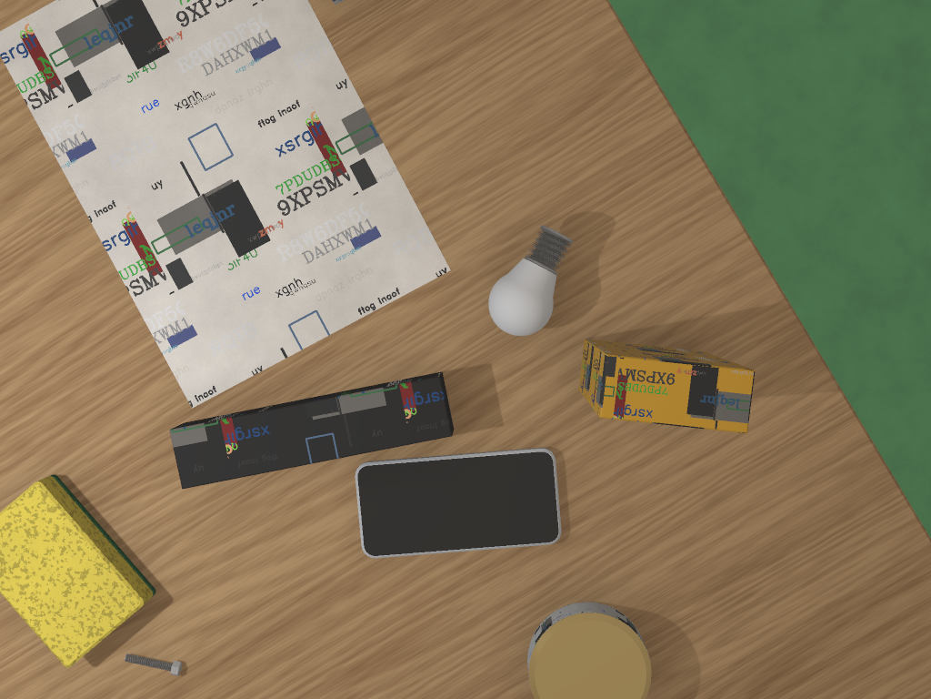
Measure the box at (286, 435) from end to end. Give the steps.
Real size ≈ 19.1 cm
Endpoints: (175, 457), (448, 403)
Size in pixels = sqrt((448 - 175)^2 + (457 - 403)^2) = 278 px
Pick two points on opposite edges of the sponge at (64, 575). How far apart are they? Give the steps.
Real size ≈ 11.3 cm
Endpoints: (6, 508), (112, 630)
Size in pixels = sqrt((112 - 6)^2 + (630 - 508)^2) = 162 px
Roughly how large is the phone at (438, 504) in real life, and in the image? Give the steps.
Real size ≈ 14.1 cm
Endpoints: (358, 511), (557, 495)
Size in pixels = sqrt((557 - 358)^2 + (511 - 495)^2) = 200 px
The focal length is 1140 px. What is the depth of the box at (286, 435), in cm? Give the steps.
Distance = focal length * real size / size in pixels = 1140 * 19.1 / 278 = 78.3 cm
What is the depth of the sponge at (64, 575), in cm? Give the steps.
Distance = focal length * real size / size in pixels = 1140 * 11.3 / 162 = 79.5 cm
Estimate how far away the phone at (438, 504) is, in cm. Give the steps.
Distance = focal length * real size / size in pixels = 1140 * 14.1 / 200 = 80.4 cm
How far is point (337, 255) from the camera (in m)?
0.81
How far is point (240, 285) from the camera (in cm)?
81.0
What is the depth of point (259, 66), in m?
0.80
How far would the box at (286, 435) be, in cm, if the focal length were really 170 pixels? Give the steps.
Distance = focal length * real size / size in pixels = 170 * 19.1 / 278 = 11.7 cm
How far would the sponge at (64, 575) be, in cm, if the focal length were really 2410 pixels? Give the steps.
Distance = focal length * real size / size in pixels = 2410 * 11.3 / 162 = 168.1 cm
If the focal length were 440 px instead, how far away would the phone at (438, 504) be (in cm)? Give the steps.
Distance = focal length * real size / size in pixels = 440 * 14.1 / 200 = 31.0 cm
